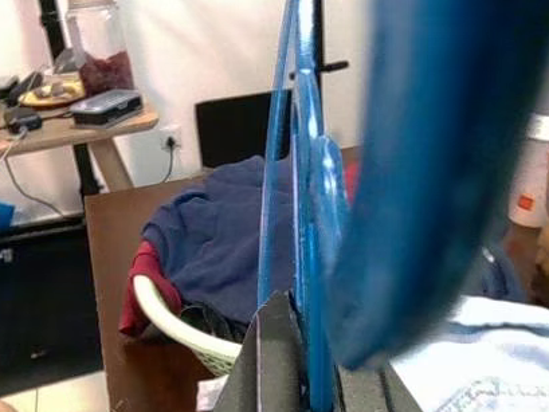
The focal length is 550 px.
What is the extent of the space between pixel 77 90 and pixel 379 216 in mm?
1327

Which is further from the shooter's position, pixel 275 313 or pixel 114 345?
pixel 114 345

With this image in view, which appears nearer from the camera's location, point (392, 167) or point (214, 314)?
point (392, 167)

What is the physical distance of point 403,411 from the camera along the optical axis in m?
0.076

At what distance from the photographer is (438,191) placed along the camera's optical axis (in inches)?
2.86

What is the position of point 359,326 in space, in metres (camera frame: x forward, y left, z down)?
(0.075, -0.012, 0.017)

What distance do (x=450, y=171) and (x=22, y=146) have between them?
1.169 metres

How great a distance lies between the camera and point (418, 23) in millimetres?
54

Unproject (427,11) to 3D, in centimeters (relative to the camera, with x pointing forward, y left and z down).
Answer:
(5.3, -1.5, -1.9)

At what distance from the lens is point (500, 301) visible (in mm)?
408

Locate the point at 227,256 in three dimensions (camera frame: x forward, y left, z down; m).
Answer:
(0.520, 0.045, 0.050)

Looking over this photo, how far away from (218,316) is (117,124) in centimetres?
81.2

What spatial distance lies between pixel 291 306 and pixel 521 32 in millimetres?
60

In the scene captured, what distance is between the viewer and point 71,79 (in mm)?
1352

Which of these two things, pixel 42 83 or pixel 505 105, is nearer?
pixel 505 105

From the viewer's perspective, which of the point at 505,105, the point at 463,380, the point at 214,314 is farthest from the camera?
the point at 214,314

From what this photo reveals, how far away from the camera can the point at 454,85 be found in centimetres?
7.1

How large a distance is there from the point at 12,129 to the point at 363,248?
4.068 feet

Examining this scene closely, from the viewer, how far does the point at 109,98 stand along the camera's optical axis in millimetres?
1202

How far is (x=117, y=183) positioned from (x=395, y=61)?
1356mm

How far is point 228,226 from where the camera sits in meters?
0.547

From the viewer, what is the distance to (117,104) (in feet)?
3.836

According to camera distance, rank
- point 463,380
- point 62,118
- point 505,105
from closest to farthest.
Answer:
point 505,105 < point 463,380 < point 62,118
